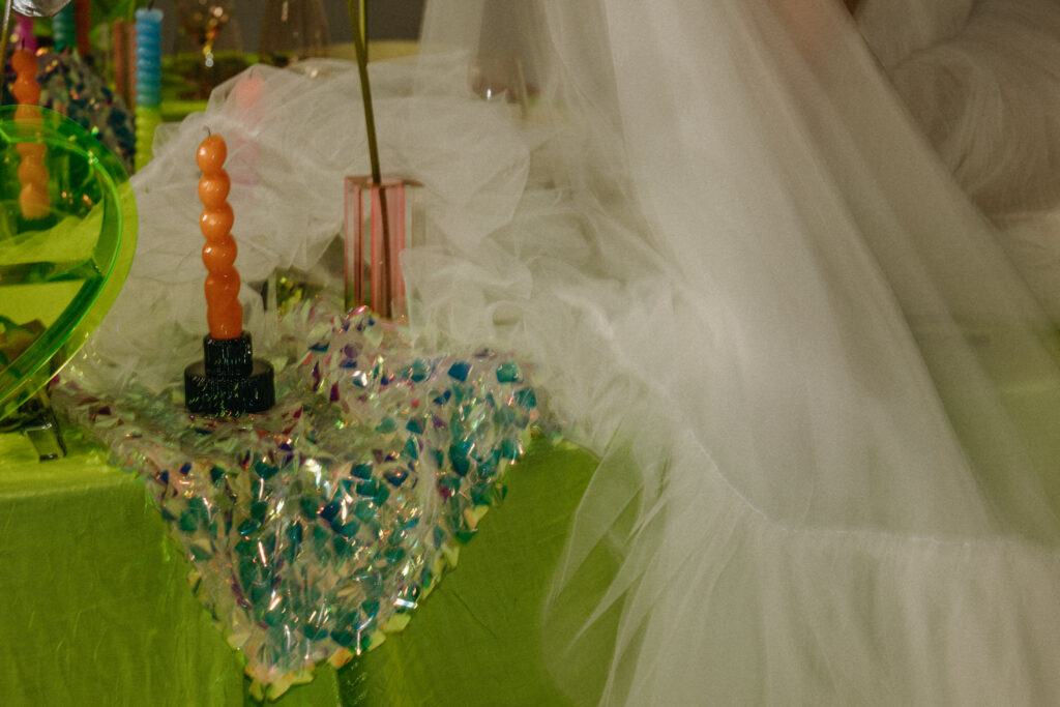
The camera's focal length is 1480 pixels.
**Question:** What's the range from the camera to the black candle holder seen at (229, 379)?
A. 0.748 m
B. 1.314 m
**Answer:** B

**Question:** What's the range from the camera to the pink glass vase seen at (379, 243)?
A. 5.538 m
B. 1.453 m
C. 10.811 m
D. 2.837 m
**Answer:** B

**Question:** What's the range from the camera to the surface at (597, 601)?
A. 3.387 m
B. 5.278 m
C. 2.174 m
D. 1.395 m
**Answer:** D

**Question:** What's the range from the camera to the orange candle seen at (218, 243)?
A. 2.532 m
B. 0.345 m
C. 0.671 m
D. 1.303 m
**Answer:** D

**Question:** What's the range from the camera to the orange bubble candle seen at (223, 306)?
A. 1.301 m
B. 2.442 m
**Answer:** A

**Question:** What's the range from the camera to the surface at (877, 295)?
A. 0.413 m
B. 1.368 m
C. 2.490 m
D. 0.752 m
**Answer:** B

